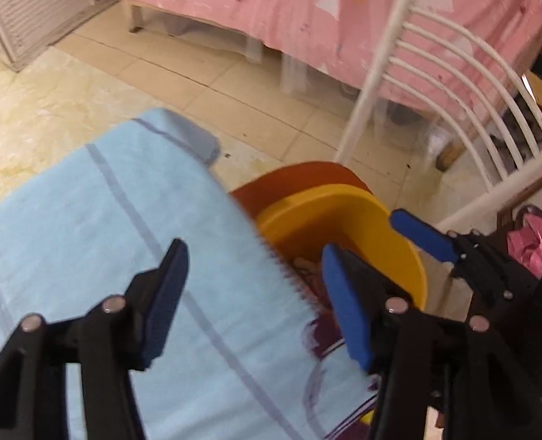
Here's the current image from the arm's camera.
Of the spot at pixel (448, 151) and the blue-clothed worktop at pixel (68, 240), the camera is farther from the spot at pixel (448, 151).
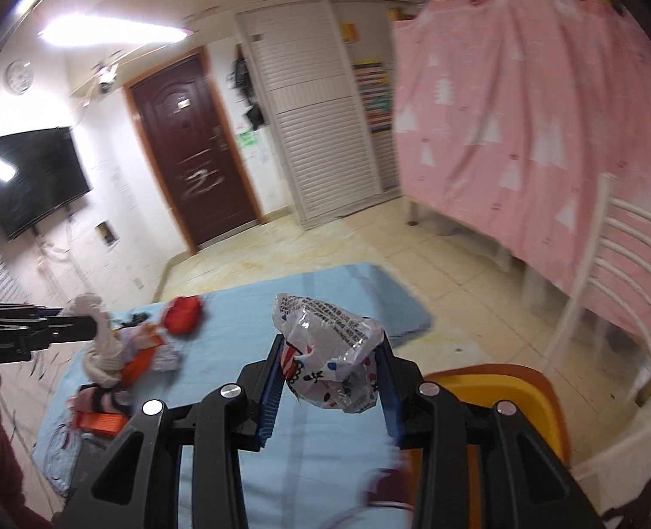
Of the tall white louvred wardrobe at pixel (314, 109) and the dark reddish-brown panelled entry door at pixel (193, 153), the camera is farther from the dark reddish-brown panelled entry door.
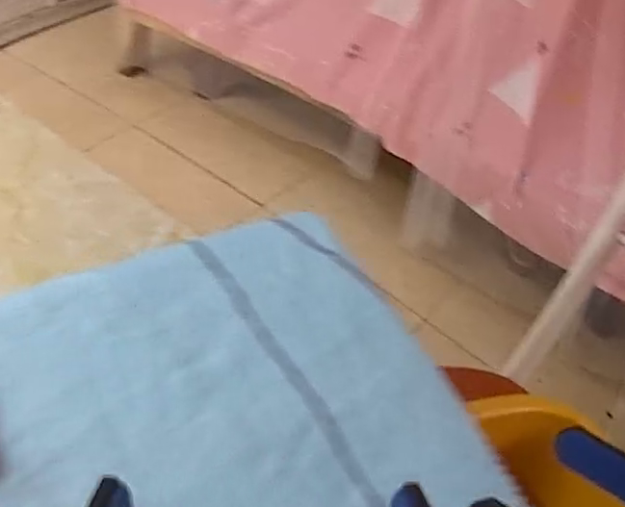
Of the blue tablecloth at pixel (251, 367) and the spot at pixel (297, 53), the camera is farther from the spot at pixel (297, 53).
